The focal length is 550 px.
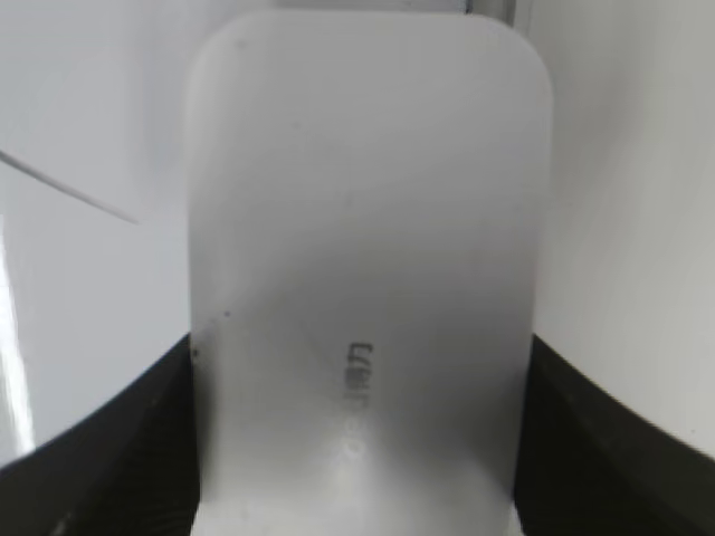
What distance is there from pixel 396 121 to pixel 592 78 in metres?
0.119

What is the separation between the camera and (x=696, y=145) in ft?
0.607

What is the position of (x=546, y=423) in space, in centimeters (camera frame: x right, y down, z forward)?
(3.1, 2.9, 9.1)

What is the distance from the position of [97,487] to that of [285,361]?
36mm

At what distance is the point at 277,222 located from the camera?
0.091m

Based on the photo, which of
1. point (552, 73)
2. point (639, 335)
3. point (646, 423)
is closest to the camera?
point (646, 423)

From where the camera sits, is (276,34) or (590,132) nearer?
(276,34)

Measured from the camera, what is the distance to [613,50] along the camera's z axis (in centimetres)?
17.6

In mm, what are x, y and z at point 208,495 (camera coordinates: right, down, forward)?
(-28, 45, 101)

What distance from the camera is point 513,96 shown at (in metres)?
0.091

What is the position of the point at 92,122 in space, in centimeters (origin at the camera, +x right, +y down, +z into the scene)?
(-8.6, -4.0, 17.8)

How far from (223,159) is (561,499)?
7.6 cm

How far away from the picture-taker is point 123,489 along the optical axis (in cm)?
6.9

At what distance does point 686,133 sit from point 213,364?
17.0 centimetres

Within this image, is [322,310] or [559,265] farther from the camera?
[559,265]

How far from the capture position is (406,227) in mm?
91

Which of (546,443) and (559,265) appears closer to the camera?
(546,443)

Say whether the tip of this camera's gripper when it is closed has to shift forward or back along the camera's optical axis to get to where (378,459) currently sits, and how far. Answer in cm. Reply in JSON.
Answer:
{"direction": "back", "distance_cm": 2.2}

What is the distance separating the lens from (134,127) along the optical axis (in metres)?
0.178

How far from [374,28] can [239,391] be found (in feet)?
0.213

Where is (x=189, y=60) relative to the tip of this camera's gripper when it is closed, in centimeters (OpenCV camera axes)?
(-5.2, -8.4, 5.2)

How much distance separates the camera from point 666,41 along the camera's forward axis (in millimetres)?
176

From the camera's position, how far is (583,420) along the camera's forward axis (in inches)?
3.23

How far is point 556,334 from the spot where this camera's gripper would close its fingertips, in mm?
111

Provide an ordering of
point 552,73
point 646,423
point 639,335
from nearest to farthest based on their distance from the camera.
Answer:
point 646,423 → point 552,73 → point 639,335

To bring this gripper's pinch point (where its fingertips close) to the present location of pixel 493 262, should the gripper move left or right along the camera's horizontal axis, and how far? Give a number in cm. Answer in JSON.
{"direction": "right", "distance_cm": 2.4}
